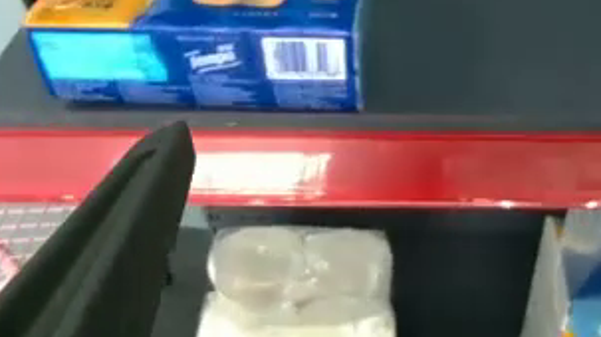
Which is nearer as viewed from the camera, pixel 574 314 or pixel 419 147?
pixel 419 147

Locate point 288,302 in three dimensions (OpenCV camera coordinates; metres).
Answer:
(-0.008, 0.117, 0.574)

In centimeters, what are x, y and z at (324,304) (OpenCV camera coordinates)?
(2.2, 11.9, 56.9)

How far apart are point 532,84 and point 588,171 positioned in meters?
0.059

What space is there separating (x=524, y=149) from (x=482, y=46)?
0.274 feet

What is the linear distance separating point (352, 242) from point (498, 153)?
30.2cm

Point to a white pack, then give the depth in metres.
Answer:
(294, 336), 0.554 metres

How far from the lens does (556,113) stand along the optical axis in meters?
0.331

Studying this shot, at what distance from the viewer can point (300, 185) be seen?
1.145 ft

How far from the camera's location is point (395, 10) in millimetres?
411

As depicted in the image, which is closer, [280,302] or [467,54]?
[467,54]

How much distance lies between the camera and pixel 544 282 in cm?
60.3

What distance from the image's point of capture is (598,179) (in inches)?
12.84

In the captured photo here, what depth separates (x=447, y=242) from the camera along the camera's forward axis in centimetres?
65.9

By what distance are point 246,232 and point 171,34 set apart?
13.05 inches

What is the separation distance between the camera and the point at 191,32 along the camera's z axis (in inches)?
12.69

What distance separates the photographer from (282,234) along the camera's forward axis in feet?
2.052
